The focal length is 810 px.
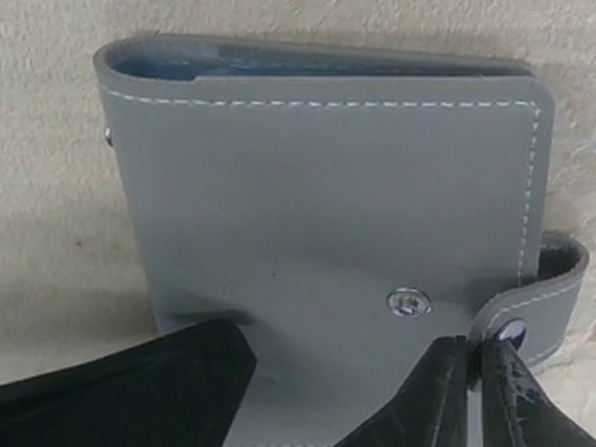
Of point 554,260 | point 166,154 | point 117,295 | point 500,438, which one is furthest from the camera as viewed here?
point 117,295

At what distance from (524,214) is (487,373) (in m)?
0.038

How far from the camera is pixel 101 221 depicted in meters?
0.178

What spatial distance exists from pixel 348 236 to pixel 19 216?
0.069 meters

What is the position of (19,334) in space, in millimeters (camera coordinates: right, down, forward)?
(-61, 25, 201)

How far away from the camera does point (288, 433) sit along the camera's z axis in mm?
195

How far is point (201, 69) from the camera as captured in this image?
0.484ft

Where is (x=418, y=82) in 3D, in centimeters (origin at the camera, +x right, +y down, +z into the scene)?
(2.0, -2.3, 13.4)

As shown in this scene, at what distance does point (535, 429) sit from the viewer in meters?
0.092

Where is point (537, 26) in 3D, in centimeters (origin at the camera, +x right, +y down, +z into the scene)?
(4.3, -3.6, 14.0)

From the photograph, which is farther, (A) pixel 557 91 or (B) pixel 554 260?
(B) pixel 554 260

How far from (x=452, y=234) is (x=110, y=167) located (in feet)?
0.223

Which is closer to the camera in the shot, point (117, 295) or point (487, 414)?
point (487, 414)

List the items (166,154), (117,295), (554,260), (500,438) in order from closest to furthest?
(500,438), (166,154), (554,260), (117,295)

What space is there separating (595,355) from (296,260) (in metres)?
0.085

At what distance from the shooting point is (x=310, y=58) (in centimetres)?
14.6

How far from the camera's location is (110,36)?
151mm

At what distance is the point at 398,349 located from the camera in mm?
172

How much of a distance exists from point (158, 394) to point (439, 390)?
6.4cm

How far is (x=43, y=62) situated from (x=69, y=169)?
0.91 inches

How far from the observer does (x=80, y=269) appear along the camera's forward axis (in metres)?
0.187

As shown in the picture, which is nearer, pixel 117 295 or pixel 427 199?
pixel 427 199

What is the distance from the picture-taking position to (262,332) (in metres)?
0.172
